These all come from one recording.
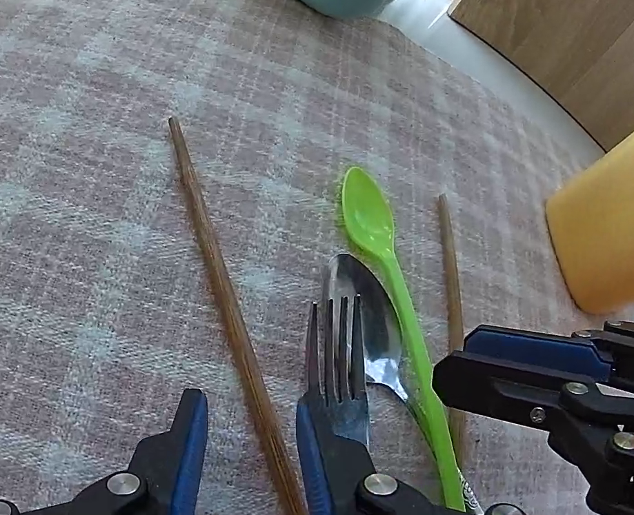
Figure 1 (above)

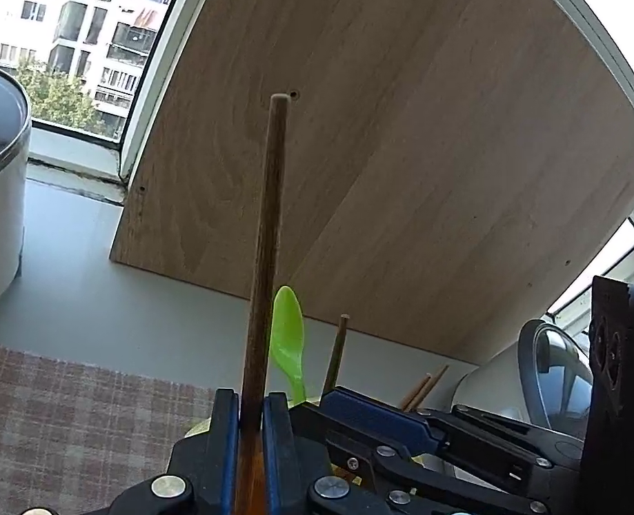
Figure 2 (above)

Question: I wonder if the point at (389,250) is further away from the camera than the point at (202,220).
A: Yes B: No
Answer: A

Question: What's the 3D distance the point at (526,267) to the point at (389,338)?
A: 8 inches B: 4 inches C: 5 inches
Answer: A

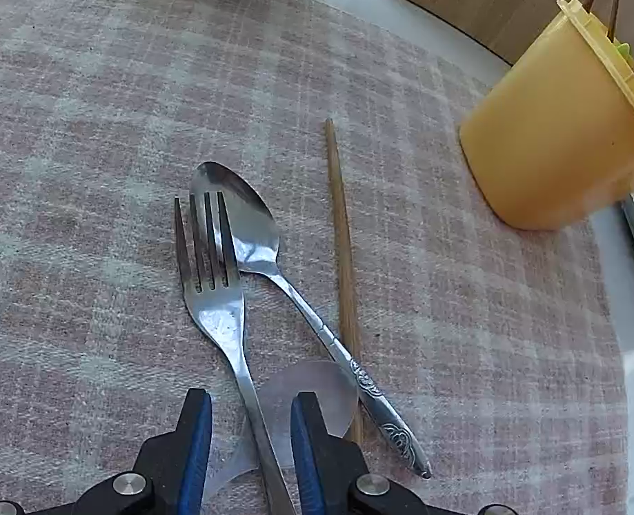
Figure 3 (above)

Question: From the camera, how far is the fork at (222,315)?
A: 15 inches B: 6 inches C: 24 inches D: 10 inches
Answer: B

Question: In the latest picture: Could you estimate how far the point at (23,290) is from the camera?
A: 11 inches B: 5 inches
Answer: B

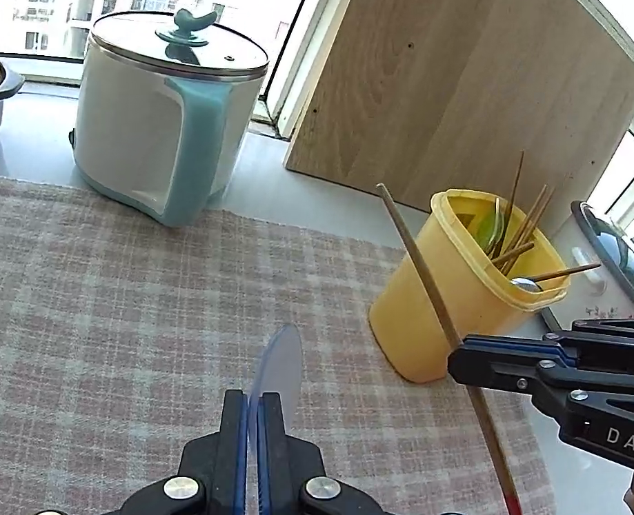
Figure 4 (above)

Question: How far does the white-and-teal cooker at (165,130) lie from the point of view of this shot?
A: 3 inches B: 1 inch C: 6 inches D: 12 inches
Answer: D

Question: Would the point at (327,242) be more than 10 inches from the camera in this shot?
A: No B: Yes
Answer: B

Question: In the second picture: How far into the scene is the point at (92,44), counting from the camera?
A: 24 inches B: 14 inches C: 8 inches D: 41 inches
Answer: B

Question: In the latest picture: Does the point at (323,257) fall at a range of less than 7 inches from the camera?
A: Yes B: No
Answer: B

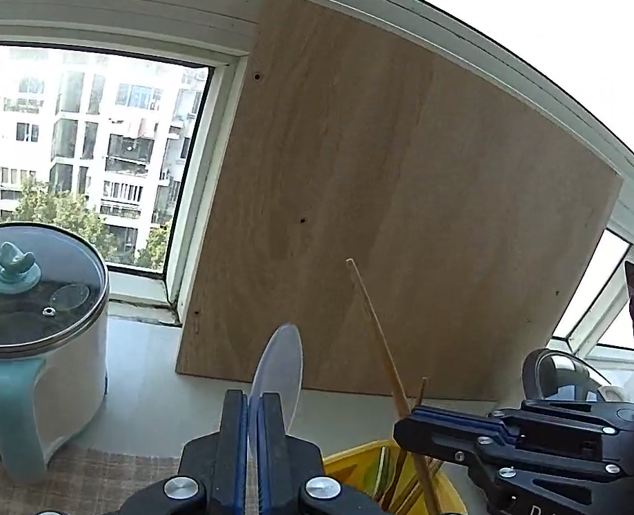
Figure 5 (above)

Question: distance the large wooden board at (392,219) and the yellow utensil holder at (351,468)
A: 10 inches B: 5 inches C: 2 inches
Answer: A

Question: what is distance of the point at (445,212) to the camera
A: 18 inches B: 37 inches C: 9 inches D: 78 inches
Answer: A

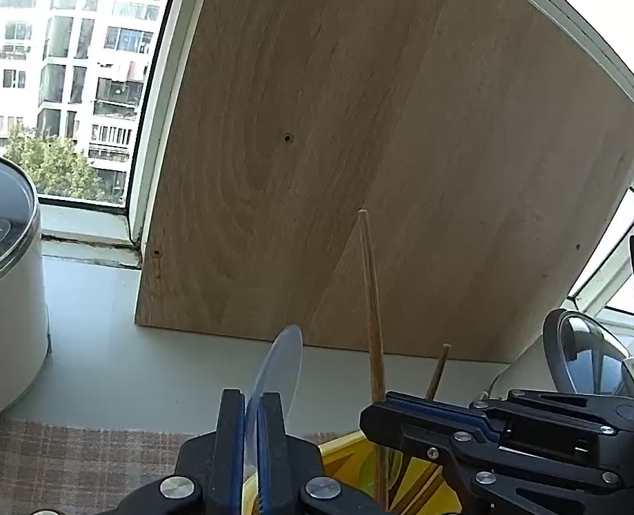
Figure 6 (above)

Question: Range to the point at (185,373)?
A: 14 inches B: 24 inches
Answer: A

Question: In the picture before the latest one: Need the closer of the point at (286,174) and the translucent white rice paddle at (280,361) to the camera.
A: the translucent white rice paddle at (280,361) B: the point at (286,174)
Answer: A

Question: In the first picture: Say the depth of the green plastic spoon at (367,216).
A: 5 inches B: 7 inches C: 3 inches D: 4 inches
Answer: B

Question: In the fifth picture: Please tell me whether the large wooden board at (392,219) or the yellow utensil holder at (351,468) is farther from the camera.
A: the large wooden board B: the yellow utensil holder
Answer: A

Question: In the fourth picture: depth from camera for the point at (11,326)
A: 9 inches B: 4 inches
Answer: A

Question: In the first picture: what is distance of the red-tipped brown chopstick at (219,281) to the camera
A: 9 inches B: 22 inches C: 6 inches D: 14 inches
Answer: C

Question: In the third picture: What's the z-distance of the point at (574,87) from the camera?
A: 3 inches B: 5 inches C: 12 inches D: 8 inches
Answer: D

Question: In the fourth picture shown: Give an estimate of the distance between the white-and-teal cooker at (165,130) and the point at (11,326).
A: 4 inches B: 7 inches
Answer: B

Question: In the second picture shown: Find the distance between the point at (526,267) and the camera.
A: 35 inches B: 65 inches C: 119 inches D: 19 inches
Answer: D

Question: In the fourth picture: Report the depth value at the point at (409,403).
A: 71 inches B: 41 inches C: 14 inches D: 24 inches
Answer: C

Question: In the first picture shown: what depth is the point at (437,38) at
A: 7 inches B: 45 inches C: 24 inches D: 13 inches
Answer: D

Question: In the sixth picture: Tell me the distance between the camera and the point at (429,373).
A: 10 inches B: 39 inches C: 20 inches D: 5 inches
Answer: C

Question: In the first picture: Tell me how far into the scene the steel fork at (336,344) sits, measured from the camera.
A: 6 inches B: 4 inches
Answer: A

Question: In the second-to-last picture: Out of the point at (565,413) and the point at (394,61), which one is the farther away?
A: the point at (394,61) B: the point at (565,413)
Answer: A

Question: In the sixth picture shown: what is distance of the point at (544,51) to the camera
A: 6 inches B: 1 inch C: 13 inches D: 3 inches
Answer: C

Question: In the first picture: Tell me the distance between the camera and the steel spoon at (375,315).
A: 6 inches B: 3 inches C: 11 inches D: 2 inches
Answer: A

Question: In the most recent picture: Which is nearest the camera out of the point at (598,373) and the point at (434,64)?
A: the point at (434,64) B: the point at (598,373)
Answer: A

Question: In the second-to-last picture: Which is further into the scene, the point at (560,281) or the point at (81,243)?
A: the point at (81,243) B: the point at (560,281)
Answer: B

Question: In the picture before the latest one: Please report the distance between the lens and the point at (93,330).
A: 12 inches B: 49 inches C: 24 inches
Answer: A

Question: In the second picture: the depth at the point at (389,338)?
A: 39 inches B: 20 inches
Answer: B

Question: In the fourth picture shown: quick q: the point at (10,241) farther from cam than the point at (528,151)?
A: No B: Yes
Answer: A

